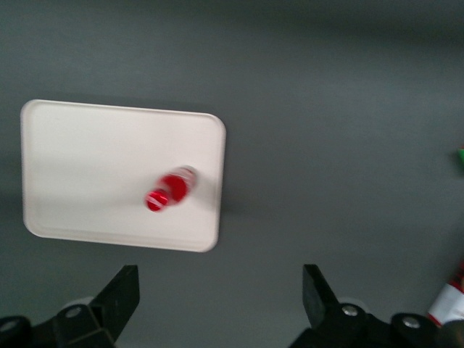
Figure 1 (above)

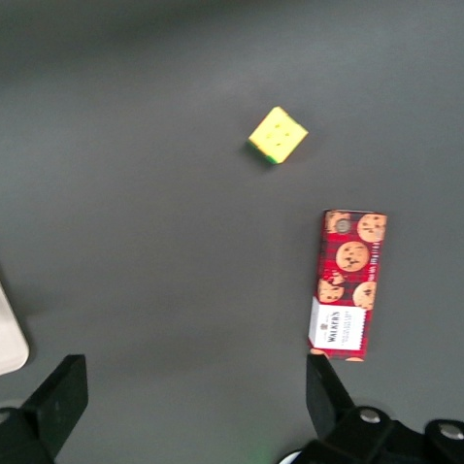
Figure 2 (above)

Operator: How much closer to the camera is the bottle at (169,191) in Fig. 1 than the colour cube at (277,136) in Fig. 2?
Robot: 122 mm
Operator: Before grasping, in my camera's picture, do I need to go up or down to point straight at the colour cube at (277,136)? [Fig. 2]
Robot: Up
